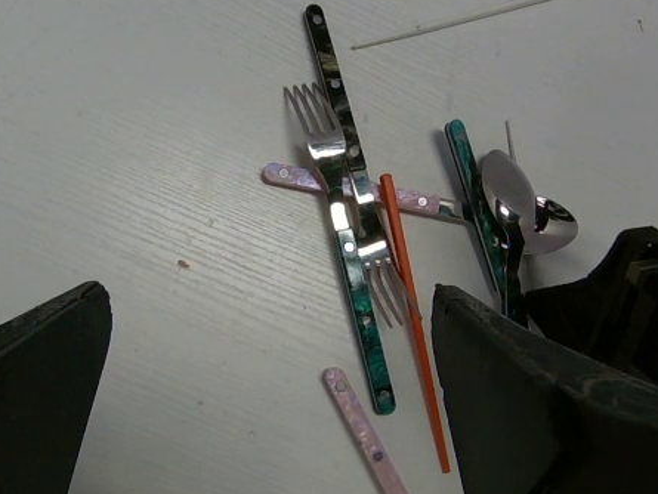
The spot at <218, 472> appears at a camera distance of 32 cm.
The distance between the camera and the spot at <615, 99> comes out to 45 cm.
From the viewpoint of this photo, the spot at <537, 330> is 39 cm away.
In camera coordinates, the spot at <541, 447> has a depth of 9 cm.
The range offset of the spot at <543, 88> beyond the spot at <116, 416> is 12 cm.
